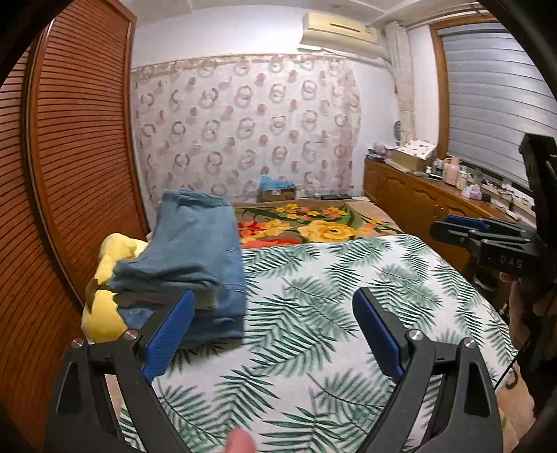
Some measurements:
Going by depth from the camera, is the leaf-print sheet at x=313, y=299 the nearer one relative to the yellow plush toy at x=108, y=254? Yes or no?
yes

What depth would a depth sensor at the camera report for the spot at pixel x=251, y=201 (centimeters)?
I'd say 221.4 cm.

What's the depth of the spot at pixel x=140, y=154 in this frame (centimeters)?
180.0 cm from the camera.

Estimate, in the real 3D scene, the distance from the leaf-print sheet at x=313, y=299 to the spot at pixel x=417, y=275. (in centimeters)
roughly 24.6 cm

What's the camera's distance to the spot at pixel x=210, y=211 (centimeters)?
The spot at pixel x=210, y=211 sits about 35.7 cm away.

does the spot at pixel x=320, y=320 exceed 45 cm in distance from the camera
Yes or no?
no

